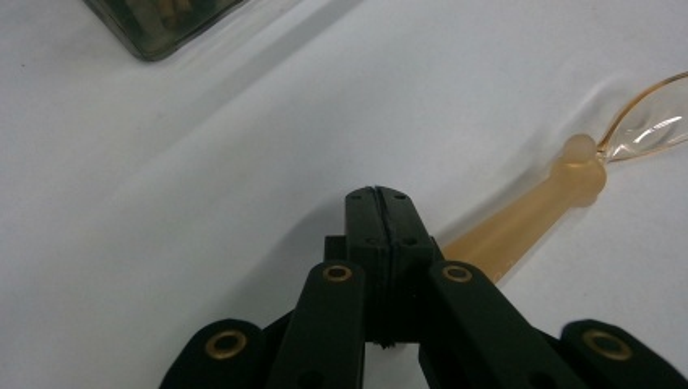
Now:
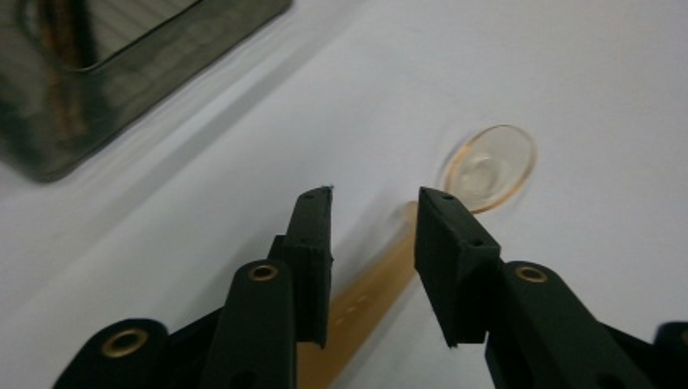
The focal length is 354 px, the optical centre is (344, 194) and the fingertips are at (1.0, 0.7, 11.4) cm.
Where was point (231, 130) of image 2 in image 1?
[335, 25]
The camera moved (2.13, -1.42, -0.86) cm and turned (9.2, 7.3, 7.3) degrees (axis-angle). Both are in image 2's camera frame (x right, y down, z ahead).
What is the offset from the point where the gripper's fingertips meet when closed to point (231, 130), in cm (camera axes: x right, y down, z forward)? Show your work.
In image 1: (335, 25)
Lens distortion: small
Corrected for the turn = (335, 25) rotated by (-9.2, -7.3, -7.3) degrees = (274, 94)
Disparity in x = 274 - 231 = 43 px
Pixels from centre = 274 - 344 = -70 px
Depth = (focal length * move right - pixels from centre * move ahead) / disparity = (354 * 2.13 - (-70) * (-0.86)) / 43 = (754.02 - 60.2) / 43 = 693.82 / 43 = 16.1 cm
Right of the camera = (x - centre x) * depth / focal length = (231 - 344) * 16.1 / 354 = -5.1 cm
Down from the camera = (y - centre y) * depth / focal length = (130 - 194) * 16.1 / 354 = -2.9 cm
Offset = (right, down, depth) - fingertips = (-5.1, -2.9, 16.1) - (1.0, 0.7, 11.4) = (-6.1, -3.6, 4.7) cm
Would closing now pinch that exact spot? no
